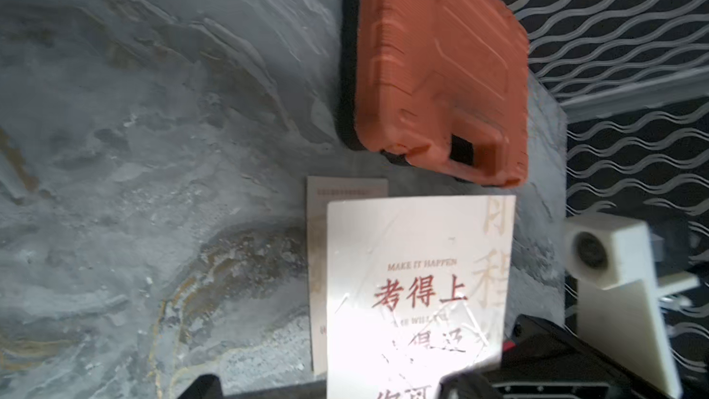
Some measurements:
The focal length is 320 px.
am i left of the cream card at pixel (419, 254)
A: Yes
B: No
Answer: A: Yes
Would a 2.9 cm advance of the TCP along its approach vector fall short of the cream card at pixel (419, 254)?
A: Yes
B: No
Answer: A: Yes
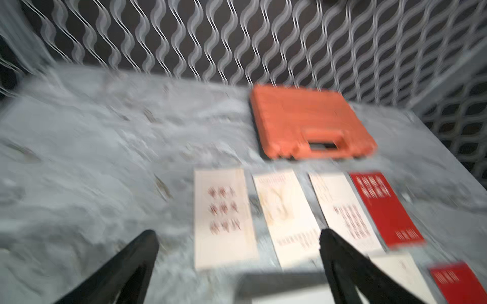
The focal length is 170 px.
am i left of the red card at pixel (398, 230)
A: Yes
B: No
Answer: A: Yes
Would a 4 cm advance of the TCP along its approach vector fall short of the cream card at pixel (225, 243)?
A: Yes
B: No
Answer: A: Yes
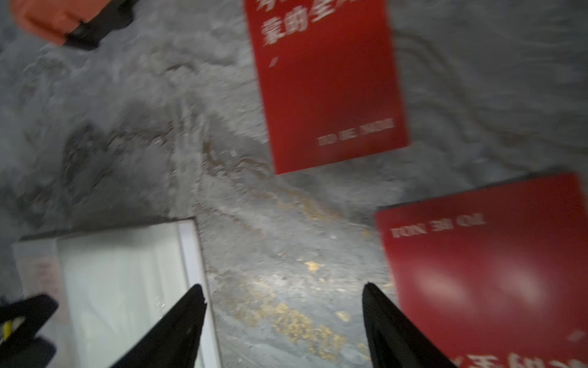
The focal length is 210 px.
am i left of the red card at pixel (329, 85)
A: No
B: Yes
Answer: B: Yes
Would a 8 cm advance of the TCP along its approach vector fall short of the orange tool case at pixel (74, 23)?
A: No
B: Yes
Answer: B: Yes
